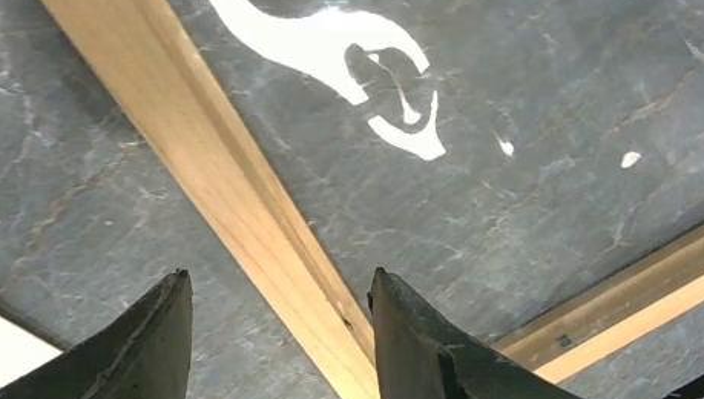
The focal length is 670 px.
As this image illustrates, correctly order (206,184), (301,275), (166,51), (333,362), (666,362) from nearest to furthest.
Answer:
(166,51) < (206,184) < (301,275) < (333,362) < (666,362)

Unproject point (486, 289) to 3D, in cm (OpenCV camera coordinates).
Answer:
(4.7, 3.2, 24.3)

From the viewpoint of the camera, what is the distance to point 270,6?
16.3 centimetres

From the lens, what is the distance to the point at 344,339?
22.9 centimetres

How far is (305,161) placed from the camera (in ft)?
0.621

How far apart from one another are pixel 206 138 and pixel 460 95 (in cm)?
7.5

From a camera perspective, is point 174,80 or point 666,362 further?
point 666,362

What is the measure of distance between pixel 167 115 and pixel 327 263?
0.073 meters

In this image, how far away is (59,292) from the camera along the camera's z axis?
0.184 metres

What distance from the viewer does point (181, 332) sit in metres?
0.126

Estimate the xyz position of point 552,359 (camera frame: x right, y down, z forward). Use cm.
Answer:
(7.4, 5.9, 25.3)

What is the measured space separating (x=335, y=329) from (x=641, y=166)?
119 millimetres

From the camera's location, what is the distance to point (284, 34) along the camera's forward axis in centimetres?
16.7

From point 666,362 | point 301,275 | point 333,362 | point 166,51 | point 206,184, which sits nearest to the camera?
point 166,51

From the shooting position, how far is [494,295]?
247mm

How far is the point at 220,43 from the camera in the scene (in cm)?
16.3

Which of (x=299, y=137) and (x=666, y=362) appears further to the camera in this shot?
(x=666, y=362)

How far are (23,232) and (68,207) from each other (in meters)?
0.014

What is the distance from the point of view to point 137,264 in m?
0.188

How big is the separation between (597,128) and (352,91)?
0.285ft

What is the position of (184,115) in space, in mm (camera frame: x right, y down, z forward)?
(-43, -21, 166)

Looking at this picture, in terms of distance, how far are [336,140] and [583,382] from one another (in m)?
0.178

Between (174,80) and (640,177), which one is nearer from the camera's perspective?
(174,80)
